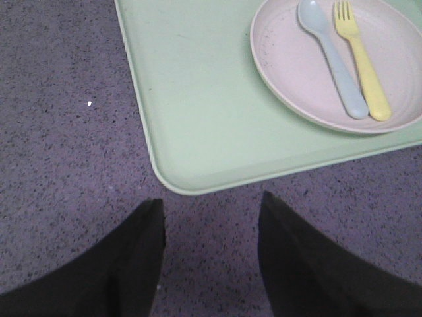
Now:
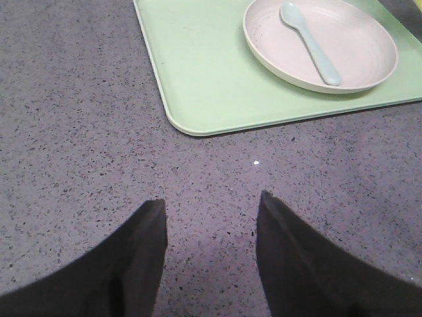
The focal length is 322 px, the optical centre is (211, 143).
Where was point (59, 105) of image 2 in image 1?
[22, 154]
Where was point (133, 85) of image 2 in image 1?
[114, 121]
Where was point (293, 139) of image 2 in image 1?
[305, 192]
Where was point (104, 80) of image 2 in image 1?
[78, 116]
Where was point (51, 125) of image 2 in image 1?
[14, 182]
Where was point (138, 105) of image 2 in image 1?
[119, 150]
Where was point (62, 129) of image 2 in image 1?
[27, 188]
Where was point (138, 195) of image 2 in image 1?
hidden
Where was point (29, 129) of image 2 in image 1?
out of view
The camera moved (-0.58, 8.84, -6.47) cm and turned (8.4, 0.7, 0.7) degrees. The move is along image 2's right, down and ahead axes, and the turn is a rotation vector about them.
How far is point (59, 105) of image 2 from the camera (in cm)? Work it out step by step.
In image 1: (22, 154)
Lens distortion: small
With the camera's turn undone = (22, 154) rotated by (-8.4, -0.7, -0.7) degrees = (14, 205)
Parallax in y = 205 − 105 = 100 px
Pixels from centre = 205 − 143 = 62 px
Depth = (focal length × move down − pixels from centre × move ahead) ÷ parallax = (322 × 8.84 − 62 × (-6.47)) ÷ 100 = (2846.48 − (-401.14)) ÷ 100 = 3247.62 ÷ 100 = 32.5 cm
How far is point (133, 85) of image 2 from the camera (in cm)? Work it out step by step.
In image 1: (114, 121)
Lens distortion: small
With the camera's turn undone = (114, 121) rotated by (-8.4, -0.7, -0.7) degrees = (110, 170)
Parallax in y = 170 − 85 = 85 px
Pixels from centre = 170 − 143 = 27 px
Depth = (focal length × move down − pixels from centre × move ahead) ÷ parallax = (322 × 8.84 − 27 × (-6.47)) ÷ 85 = (2846.48 − (-174.69)) ÷ 85 = 3021.17 ÷ 85 = 35.5 cm
